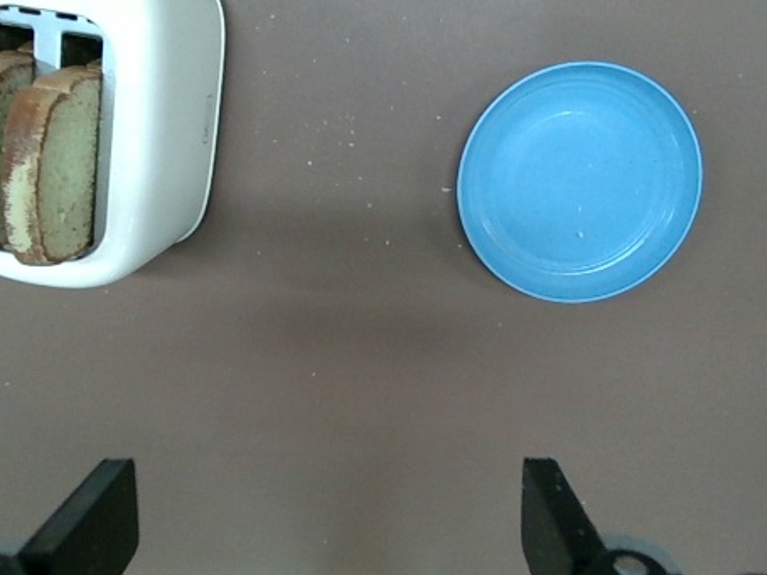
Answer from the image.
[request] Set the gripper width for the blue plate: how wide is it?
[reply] 20.0 centimetres
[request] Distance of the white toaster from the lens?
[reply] 41.0 centimetres
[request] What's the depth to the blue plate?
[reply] 54.6 centimetres
